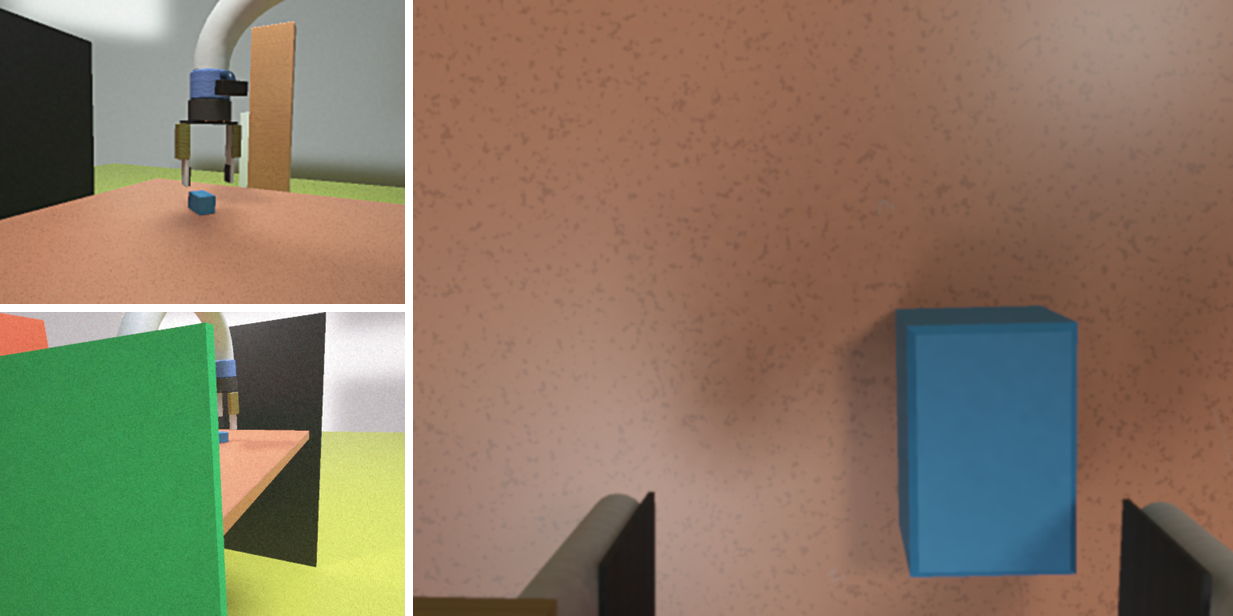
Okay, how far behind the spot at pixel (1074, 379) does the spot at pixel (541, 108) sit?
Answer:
~0.026 metres
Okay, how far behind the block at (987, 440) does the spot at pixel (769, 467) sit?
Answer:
~0.033 metres
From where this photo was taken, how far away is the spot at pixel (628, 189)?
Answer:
~0.190 metres
